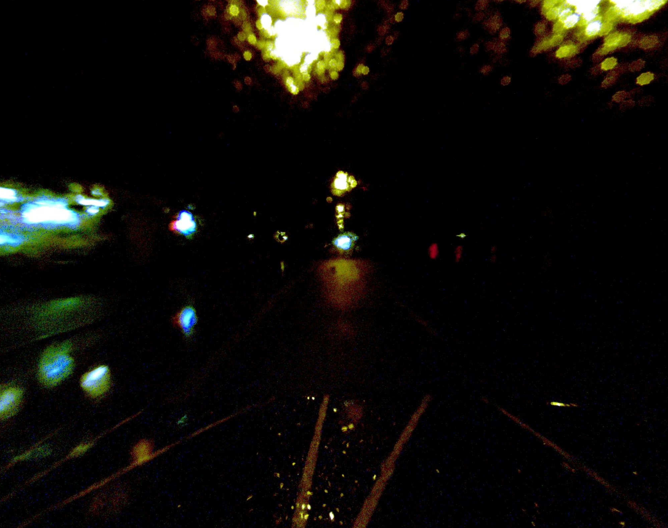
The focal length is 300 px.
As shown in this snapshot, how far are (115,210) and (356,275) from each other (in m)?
10.6

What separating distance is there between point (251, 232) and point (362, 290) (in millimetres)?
30899

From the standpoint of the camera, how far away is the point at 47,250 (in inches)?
392

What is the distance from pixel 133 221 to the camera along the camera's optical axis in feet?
44.6

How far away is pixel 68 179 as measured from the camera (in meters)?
8.47

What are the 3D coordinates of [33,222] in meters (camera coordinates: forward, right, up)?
(9.83, -10.05, 1.40)

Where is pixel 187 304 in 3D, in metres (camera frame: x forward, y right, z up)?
(9.22, -4.46, -1.23)

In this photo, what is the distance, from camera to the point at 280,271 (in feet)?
55.2

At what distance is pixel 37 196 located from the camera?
847 centimetres

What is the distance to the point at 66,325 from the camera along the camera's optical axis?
6232 millimetres

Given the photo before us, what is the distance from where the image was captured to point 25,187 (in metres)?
8.08

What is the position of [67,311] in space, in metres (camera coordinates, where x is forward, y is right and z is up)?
(7.28, -6.46, -1.14)

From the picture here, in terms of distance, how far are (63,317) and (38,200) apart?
546 cm

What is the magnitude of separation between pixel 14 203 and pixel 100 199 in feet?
9.63

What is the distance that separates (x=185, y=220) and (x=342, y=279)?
11.2m

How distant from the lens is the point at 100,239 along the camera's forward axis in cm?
1195

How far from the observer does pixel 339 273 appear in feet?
44.9

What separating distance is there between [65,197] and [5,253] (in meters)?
3.36
